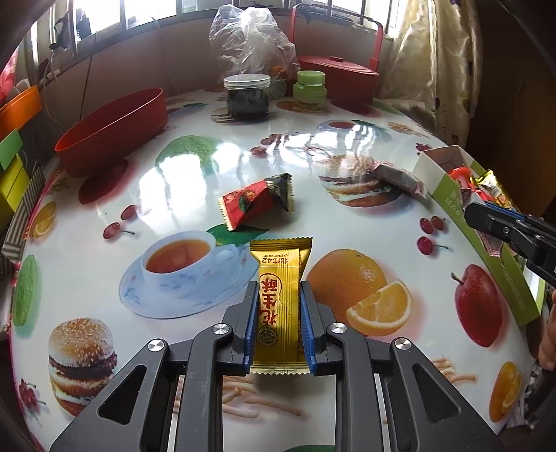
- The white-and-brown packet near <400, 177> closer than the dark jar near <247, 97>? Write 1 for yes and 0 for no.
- 1
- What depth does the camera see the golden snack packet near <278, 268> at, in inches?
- 4.6 in, roughly.
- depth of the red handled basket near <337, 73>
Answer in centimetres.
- 32.6 cm from the camera.
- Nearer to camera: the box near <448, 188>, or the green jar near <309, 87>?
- The box is in front.
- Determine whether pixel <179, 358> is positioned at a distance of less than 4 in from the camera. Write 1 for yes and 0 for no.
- 1
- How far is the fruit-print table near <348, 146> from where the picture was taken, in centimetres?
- I'd say 24.6 cm.
